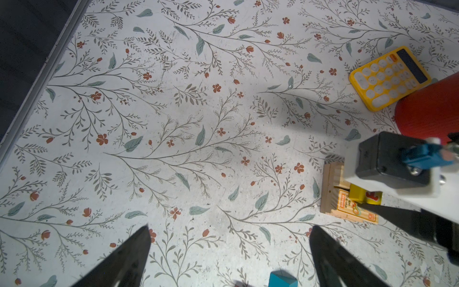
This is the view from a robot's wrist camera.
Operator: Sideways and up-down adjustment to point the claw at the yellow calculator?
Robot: 0.325 metres to the right, 0.059 metres up.
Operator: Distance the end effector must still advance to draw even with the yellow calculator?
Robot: Around 0.270 metres.
